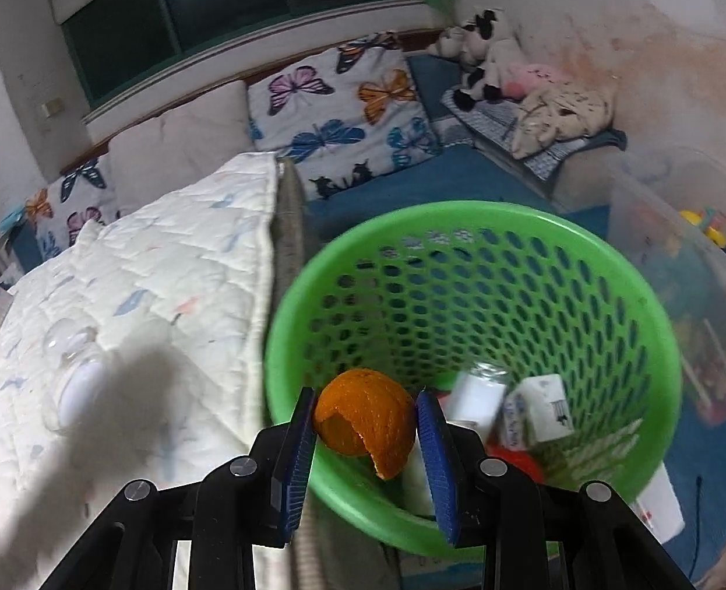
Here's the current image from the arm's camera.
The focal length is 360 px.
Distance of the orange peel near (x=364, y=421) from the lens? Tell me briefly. Approximately 105mm.
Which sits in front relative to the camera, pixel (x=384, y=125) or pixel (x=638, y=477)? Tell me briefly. It looks like pixel (x=638, y=477) is nearer.
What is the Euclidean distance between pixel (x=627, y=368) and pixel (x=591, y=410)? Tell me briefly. Around 62mm.
